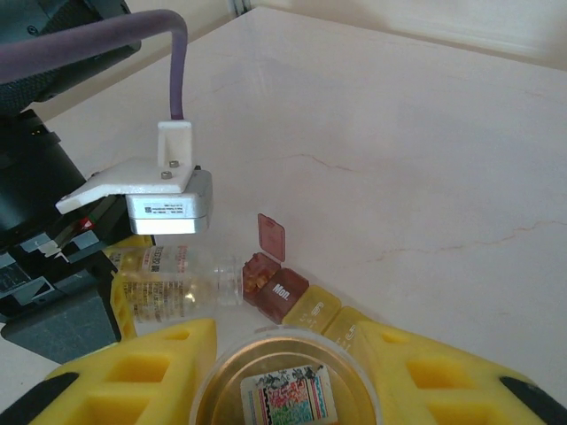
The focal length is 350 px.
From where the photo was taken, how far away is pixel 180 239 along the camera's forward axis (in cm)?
34.7

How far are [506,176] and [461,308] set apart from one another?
0.151 meters

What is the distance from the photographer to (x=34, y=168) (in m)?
0.167

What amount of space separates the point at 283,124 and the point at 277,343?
1.287 feet

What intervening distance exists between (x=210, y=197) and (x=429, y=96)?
0.349 meters

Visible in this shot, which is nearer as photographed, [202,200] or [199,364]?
[199,364]

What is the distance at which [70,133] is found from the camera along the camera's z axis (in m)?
0.517

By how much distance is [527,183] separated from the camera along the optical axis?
1.046ft

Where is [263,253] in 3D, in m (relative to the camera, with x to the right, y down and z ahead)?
(-0.017, 0.037, 0.316)

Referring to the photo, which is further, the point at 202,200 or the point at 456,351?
the point at 202,200

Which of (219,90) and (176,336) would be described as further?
(219,90)

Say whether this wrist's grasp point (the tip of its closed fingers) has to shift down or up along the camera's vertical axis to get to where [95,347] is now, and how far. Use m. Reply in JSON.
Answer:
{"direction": "down", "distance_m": 0.038}

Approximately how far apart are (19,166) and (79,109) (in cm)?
47.4

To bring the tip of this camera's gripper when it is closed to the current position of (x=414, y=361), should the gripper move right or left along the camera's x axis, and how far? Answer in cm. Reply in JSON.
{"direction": "right", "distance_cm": 2.6}

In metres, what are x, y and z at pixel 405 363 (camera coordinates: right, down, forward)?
(0.025, 0.030, 0.069)

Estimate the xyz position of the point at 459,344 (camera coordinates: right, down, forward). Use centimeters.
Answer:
(12.4, 9.2, 24.1)

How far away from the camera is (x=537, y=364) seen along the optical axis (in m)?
0.225

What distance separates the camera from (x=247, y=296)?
0.274m

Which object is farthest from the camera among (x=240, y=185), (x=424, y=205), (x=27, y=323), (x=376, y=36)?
(x=376, y=36)

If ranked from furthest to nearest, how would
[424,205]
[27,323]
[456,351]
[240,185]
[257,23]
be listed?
[257,23], [240,185], [424,205], [27,323], [456,351]

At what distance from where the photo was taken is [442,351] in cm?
7.3

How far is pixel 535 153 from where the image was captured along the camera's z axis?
34.0 cm

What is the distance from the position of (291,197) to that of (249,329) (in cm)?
14.3

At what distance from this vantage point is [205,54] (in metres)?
0.616

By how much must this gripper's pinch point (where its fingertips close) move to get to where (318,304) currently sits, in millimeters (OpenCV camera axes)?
(25, 33, 157)

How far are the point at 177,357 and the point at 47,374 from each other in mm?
283

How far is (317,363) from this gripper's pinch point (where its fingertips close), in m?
0.021
